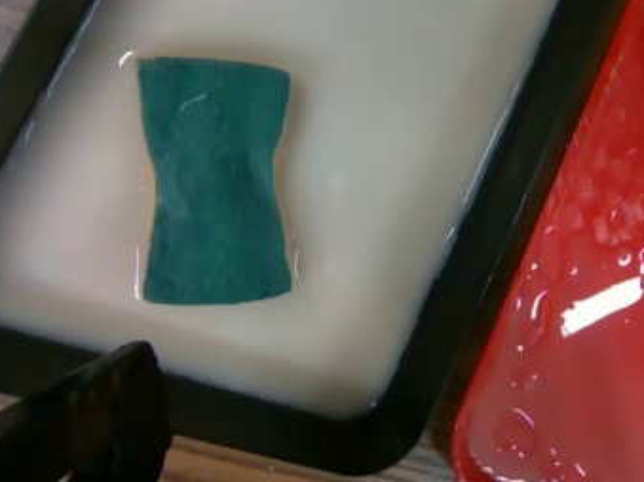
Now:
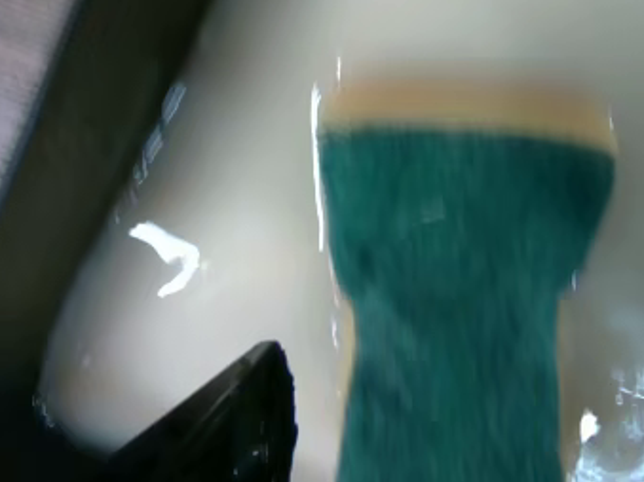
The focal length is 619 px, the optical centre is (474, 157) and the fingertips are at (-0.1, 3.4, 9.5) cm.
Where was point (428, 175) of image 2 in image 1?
[196, 77]
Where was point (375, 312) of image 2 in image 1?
[169, 167]
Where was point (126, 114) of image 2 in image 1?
[22, 96]
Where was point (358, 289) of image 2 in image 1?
[159, 154]
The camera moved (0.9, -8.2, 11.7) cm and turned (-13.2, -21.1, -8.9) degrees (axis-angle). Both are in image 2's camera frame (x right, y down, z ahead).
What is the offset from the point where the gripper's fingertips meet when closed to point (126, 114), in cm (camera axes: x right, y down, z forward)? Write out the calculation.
In image 1: (22, 96)
Lens distortion: small
Without the rotation = (22, 96) rotated by (13.2, 21.1, 8.9) degrees = (315, -78)
Shift in y = -78 - 114 = -192 px
Pixels from centre = -78 - 157 = -235 px
Depth = (focal length · move down - pixels from centre · move ahead) / shift = (619 · (-8.2) - (-235) · 11.7) / (-192) = (-5075.8 - (-2749.5)) / (-192) = -2326.3 / (-192) = 12.1 cm
Right of the camera = (x - centre x) · depth / focal length = (126 - 474) · 12.1 / 619 = -6.8 cm
Down from the camera = (y - centre y) · depth / focal length = (114 - 157) · 12.1 / 619 = -0.8 cm
Offset = (right, down, depth) - fingertips = (-6.8, -0.8, 12.1) - (-0.1, 3.4, 9.5) = (-6.7, -4.2, 2.6) cm
Is that point where the fingertips would close? no
